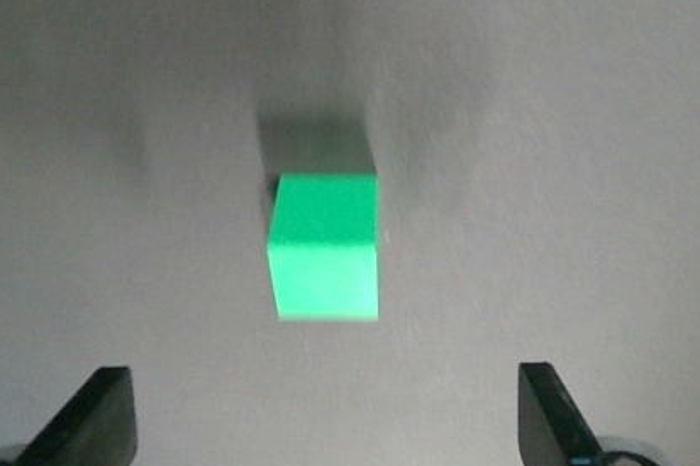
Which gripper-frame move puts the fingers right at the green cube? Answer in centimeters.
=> left 0.4, up 3.7, forward 5.2
